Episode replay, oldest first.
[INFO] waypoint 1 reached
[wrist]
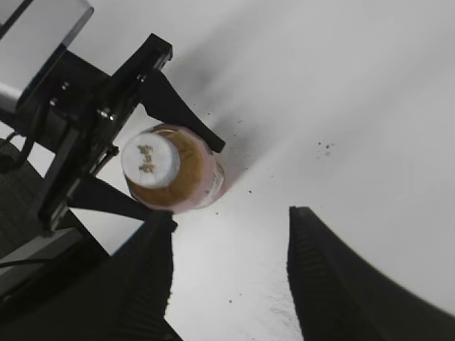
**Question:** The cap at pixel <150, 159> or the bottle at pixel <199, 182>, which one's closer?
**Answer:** The cap.

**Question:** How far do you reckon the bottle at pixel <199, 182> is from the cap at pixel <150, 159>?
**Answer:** 0.042 metres.

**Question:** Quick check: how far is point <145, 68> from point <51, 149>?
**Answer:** 0.084 metres.

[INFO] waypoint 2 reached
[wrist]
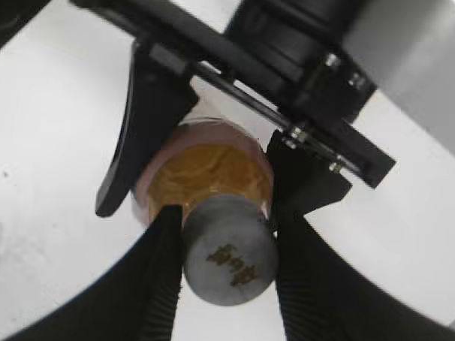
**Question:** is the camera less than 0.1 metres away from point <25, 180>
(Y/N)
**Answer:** N.

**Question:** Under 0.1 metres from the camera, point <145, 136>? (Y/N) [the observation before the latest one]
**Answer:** N.

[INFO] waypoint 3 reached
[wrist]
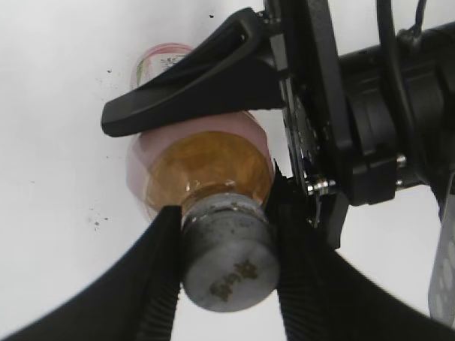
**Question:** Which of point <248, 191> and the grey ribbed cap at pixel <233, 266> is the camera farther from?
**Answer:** Point <248, 191>.

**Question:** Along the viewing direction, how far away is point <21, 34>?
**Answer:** 0.254 metres.

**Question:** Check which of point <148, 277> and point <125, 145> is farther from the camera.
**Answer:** Point <125, 145>.

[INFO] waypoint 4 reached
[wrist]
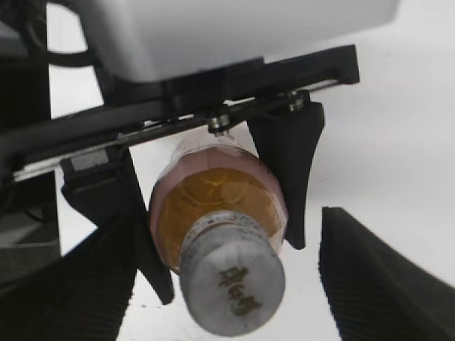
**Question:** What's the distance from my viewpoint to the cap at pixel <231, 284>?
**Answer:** 0.100 metres.

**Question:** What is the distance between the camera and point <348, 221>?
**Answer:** 0.106 metres.

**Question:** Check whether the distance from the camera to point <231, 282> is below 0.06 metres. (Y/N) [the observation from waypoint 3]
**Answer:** N.

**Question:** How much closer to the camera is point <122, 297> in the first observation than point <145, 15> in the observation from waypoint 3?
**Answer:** 0.194 metres.

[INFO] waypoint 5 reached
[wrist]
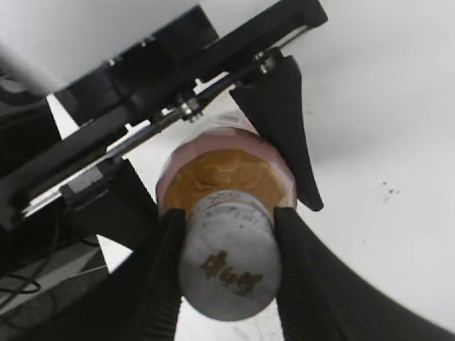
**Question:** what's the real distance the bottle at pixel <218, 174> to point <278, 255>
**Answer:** 0.042 metres.

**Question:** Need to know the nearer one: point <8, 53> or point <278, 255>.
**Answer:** Point <8, 53>.

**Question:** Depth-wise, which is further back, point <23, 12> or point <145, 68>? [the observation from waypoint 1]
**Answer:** Point <145, 68>.

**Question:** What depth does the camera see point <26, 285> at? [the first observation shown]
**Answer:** 0.753 metres.

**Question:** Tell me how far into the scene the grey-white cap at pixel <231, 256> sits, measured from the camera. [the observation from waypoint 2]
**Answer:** 0.103 metres.

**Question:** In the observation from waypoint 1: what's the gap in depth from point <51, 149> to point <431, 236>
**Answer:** 0.145 metres.

